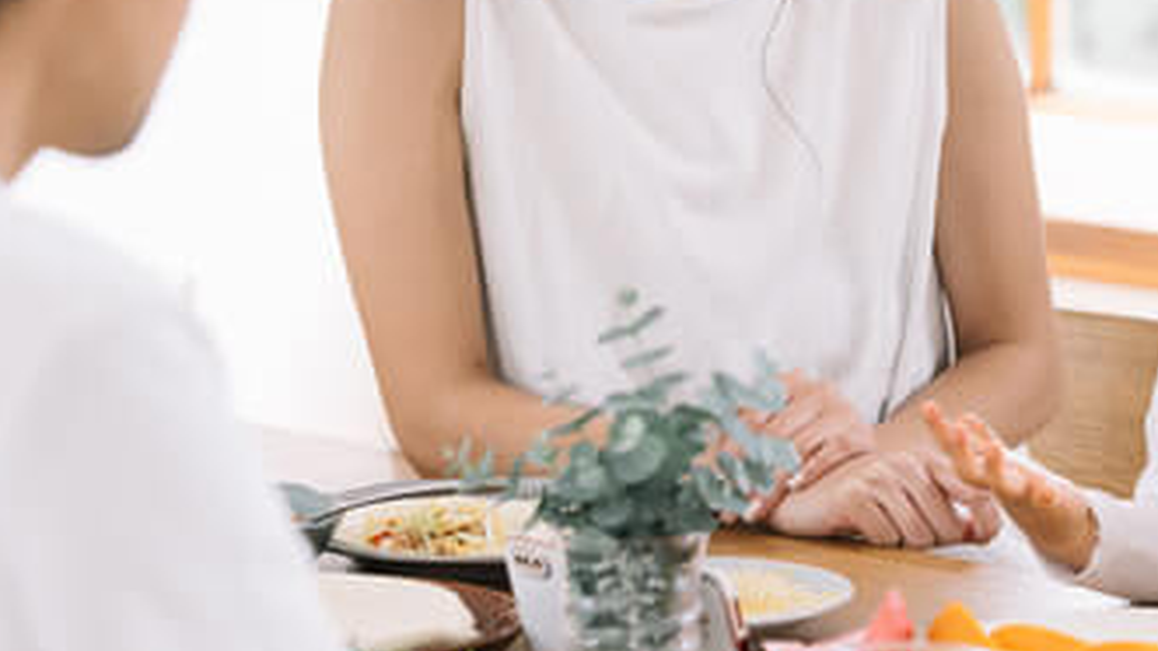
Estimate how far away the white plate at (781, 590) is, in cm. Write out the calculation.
Endpoints: (708, 570), (855, 588)
Physical size ≈ 6.1 cm
Apparent size = √((855 - 708)² + (588 - 570)²) = 148 px
Focal length ≈ 4920 px
Depth = focal length · physical size / apparent size = 4920 · 6.1 / 148 = 202.8 cm
